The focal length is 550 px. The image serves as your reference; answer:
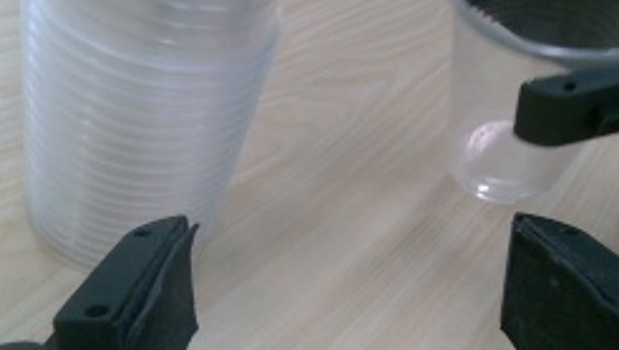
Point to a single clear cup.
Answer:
(557, 56)

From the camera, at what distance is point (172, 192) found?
0.554ft

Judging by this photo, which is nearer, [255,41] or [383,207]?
[255,41]

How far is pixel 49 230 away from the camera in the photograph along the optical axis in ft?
0.597

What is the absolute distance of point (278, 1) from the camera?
0.505 ft

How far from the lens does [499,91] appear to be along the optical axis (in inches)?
6.76

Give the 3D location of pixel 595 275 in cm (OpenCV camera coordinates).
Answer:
(4.2, 1.5, 7.9)

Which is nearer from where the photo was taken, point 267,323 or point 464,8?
point 464,8

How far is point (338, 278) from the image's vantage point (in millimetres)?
227

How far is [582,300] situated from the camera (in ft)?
0.258

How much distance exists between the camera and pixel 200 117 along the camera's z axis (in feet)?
0.497

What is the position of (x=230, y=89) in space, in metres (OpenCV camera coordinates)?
(-0.022, -0.023, 0.152)

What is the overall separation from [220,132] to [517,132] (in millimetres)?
88

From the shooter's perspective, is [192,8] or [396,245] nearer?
[192,8]

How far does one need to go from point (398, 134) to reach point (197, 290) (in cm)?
16.5

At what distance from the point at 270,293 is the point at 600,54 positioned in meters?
0.135

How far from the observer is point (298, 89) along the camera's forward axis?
0.313m

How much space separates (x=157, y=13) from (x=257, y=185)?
0.129 meters
